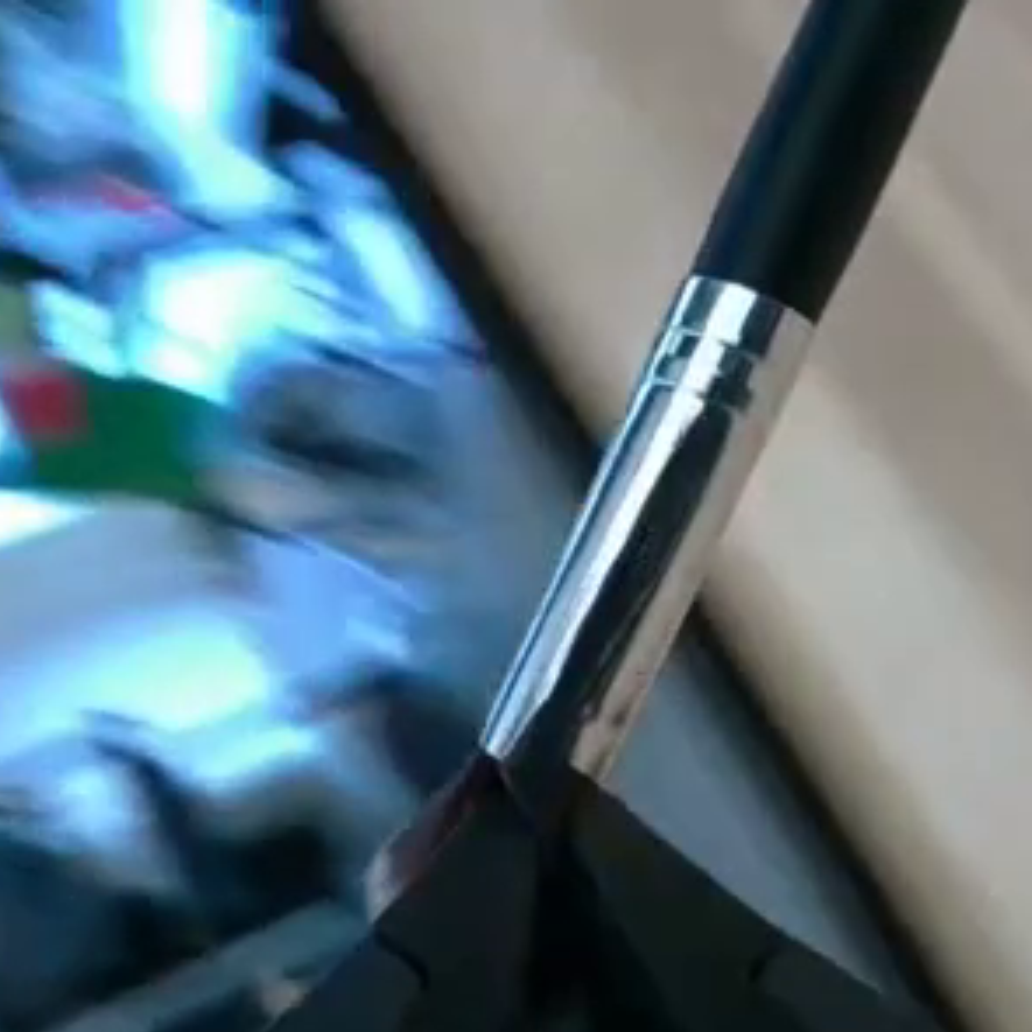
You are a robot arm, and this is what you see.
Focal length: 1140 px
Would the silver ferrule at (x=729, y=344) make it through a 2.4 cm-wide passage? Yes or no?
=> yes
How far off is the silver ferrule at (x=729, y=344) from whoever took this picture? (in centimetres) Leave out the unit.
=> 9.1
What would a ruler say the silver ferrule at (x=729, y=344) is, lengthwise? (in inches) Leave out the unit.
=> 1.7
